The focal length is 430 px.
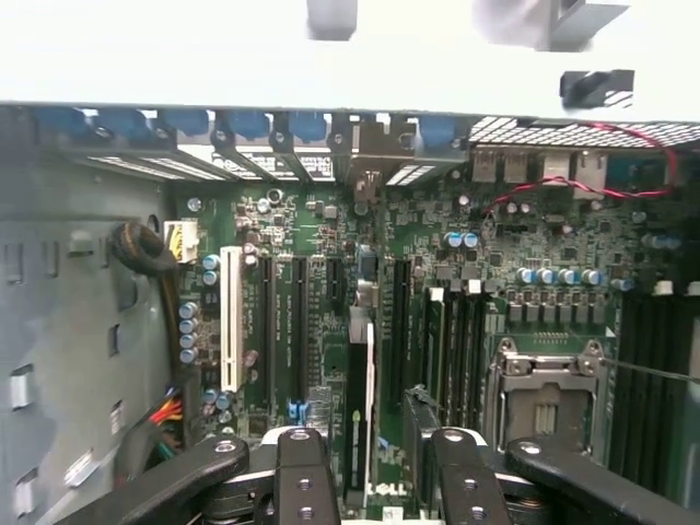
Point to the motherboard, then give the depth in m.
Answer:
(294, 219), 0.261 m

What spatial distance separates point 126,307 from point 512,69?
0.20 m

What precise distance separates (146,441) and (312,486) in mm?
167

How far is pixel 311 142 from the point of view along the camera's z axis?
0.493 feet

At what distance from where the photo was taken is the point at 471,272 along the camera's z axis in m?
0.26

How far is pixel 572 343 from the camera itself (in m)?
0.27

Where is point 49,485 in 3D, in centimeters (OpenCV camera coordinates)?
(-11.4, 8.3, 16.1)

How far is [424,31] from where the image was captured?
0.27 m

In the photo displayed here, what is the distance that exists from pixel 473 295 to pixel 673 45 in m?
0.21

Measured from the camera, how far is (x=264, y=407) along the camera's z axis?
0.886 ft

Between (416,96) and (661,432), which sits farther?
(661,432)

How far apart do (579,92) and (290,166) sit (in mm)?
116

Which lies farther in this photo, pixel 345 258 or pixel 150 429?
pixel 345 258

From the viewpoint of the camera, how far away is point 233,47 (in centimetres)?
10.6

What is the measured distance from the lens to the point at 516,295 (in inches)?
10.46

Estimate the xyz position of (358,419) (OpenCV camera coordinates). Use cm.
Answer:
(0.4, 6.9, 19.7)

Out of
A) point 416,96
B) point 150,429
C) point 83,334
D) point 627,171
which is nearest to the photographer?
point 416,96

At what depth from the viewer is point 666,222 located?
0.862ft
